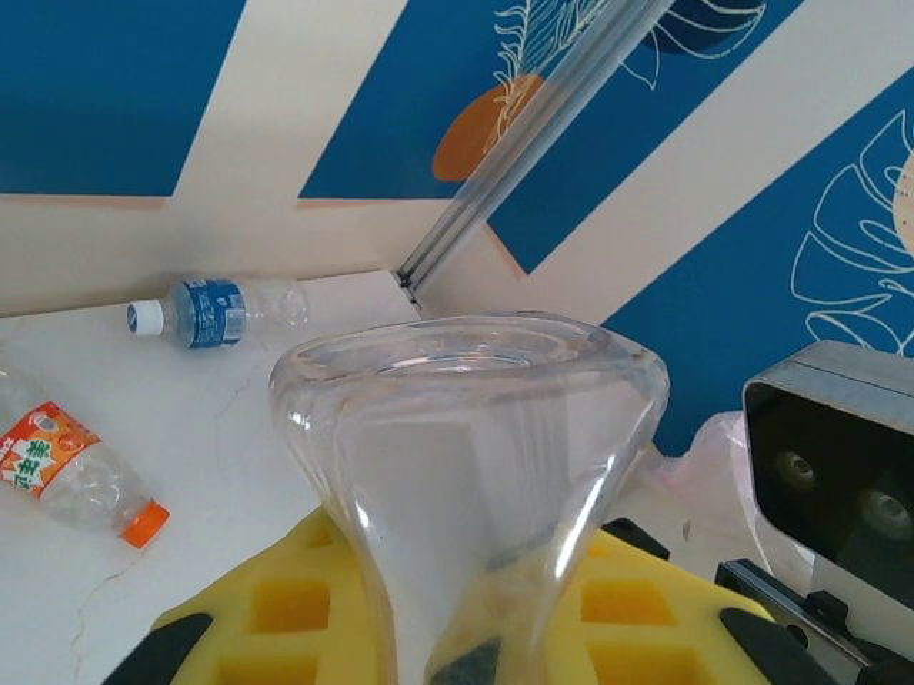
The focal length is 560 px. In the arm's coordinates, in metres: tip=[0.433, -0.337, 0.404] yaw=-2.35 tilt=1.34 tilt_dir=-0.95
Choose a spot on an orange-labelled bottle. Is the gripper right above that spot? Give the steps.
Orange-labelled bottle: at (64, 460)
Spot straight below the gripper: below the image
Gap right in the image ≈ -0.093 m
Gap up in the image ≈ 0.170 m
Image right, in the arm's axes = (cos(yaw), sin(yaw)) = (cos(-2.35), sin(-2.35)) = (-0.703, -0.711)
Image up, in the arm's axes = (-sin(yaw), cos(yaw)) = (0.711, -0.703)
Move = gap right × image right + gap up × image up = -0.093 × (-0.703, -0.711) + 0.170 × (0.711, -0.703) = (0.186, -0.053) m
Target = tip + move = (0.433, -0.337) + (0.186, -0.053) = (0.619, -0.390) m
Distance to move = √(0.186² + (-0.053)²) = 0.193 m
Lined up (within 0.02 m)? 0.193 ≥ 0.02, so no
